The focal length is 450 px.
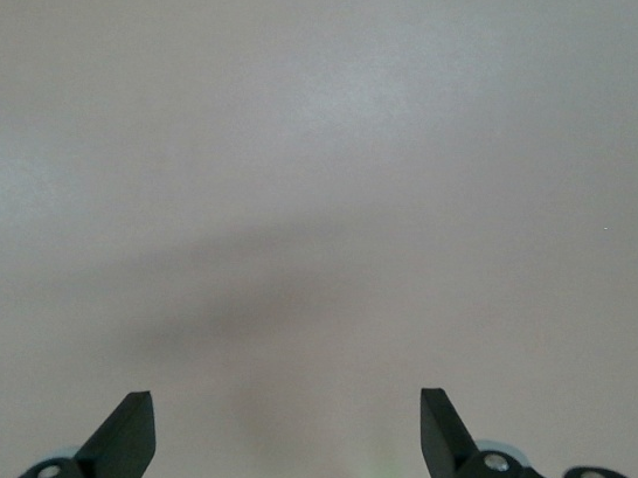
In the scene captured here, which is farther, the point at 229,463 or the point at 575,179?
the point at 229,463

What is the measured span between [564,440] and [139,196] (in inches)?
28.23

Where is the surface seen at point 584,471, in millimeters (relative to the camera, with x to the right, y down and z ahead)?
(59, 52, 101)

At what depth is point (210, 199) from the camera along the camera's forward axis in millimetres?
617

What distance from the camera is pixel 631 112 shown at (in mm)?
595

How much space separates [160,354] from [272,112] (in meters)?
0.381

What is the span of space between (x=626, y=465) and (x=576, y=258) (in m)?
0.340

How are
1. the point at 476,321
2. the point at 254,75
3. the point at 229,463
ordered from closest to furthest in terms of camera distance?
the point at 254,75 → the point at 476,321 → the point at 229,463

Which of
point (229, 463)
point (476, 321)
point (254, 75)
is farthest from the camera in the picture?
point (229, 463)

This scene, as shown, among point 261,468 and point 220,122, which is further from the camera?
point 261,468

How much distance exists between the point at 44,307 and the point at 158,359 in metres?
0.177

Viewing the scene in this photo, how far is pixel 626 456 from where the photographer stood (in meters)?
0.686

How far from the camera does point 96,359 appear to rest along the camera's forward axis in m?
0.658

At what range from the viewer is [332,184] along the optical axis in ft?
2.011

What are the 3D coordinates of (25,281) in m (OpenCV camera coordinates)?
(-0.418, 0.060, 0.637)

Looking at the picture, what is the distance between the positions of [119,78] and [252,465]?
58.9cm

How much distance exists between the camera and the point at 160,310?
0.645 meters

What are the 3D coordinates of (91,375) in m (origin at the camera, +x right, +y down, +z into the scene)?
(-0.335, 0.201, 0.662)

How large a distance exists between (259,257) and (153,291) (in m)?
0.160

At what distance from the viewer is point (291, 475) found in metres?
0.692

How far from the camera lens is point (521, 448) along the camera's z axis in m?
0.683

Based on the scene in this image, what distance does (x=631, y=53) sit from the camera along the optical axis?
58.1 centimetres
